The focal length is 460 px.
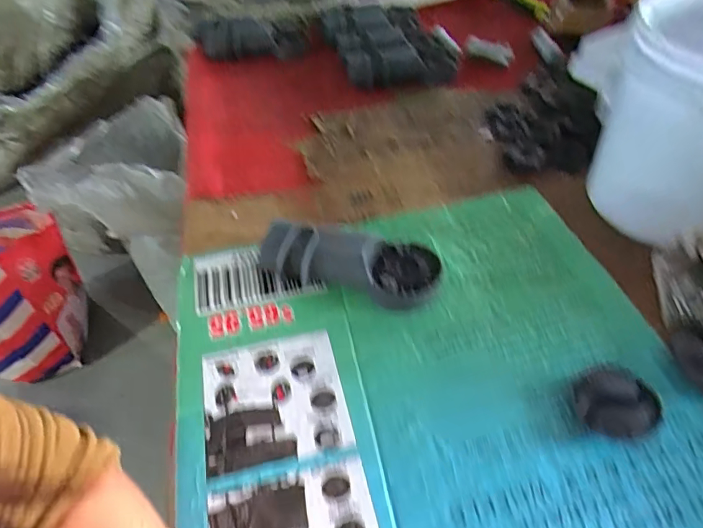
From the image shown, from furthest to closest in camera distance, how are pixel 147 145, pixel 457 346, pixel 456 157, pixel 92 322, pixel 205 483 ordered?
pixel 92 322
pixel 147 145
pixel 456 157
pixel 457 346
pixel 205 483

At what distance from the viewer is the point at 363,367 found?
0.361 m

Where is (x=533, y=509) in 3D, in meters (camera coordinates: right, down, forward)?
(0.116, 0.156, 0.293)

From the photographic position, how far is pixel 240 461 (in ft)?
1.047

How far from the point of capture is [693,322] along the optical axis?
0.371 metres

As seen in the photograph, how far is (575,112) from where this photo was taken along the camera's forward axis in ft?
1.903

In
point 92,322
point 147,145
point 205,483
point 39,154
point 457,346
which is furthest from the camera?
point 92,322

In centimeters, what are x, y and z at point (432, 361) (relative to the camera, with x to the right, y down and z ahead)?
(6.5, 7.8, 37.1)

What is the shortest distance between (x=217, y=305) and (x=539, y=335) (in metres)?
0.278

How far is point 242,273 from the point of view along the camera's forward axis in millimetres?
437

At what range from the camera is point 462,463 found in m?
0.317

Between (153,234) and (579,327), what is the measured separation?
91.0 cm

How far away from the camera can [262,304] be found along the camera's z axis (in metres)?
0.411

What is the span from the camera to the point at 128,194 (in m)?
0.952

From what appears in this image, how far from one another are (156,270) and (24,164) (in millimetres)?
340

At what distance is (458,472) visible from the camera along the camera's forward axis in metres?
0.314

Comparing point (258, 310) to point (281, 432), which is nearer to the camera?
point (281, 432)

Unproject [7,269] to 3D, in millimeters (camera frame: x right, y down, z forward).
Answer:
(-785, 14, 1050)

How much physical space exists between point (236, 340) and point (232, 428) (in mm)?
79

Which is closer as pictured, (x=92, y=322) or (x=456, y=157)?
(x=456, y=157)

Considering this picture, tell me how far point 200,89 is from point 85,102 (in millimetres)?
240

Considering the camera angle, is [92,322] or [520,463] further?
[92,322]

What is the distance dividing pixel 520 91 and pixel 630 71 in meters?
0.246
